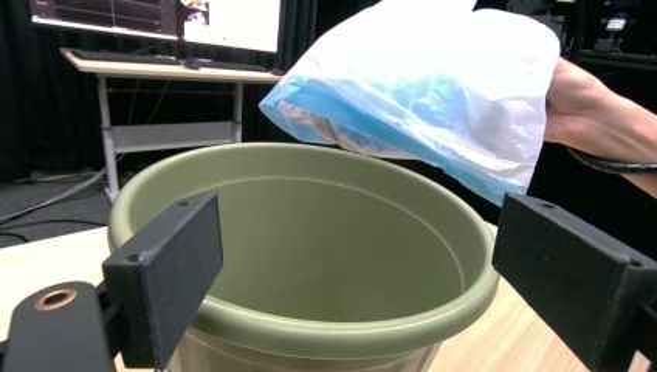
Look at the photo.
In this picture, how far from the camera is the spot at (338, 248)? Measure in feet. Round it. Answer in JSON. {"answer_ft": 1}
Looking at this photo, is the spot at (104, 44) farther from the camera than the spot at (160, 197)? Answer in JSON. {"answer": true}
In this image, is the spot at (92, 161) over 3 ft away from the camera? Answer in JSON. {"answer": true}
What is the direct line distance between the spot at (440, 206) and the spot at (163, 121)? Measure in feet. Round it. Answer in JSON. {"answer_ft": 7}
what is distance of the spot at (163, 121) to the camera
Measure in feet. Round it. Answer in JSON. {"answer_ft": 7}
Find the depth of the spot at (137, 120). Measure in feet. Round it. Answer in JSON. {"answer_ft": 7}
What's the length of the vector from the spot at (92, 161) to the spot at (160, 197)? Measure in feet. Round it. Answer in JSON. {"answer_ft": 8}
